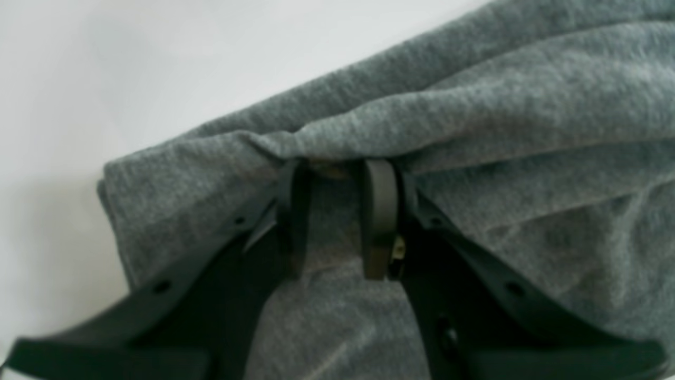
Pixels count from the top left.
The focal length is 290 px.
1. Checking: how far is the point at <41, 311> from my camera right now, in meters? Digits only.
0.180
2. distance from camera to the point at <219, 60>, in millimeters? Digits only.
104
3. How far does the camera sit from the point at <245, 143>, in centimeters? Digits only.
10.1
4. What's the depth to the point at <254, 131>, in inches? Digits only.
4.0
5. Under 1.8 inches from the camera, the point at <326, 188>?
No.
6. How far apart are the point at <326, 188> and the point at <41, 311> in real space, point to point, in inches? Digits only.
8.4
